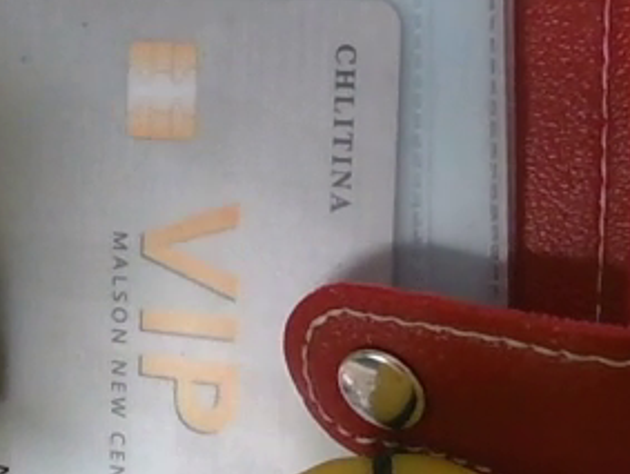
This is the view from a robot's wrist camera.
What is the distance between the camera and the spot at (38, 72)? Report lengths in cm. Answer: 10.4
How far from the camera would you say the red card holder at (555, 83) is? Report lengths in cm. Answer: 8.4
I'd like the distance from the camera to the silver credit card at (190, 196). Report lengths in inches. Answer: 3.9
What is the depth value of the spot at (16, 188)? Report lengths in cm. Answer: 10.7
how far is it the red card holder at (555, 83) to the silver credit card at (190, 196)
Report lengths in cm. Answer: 4.2
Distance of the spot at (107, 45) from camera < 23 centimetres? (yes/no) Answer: yes
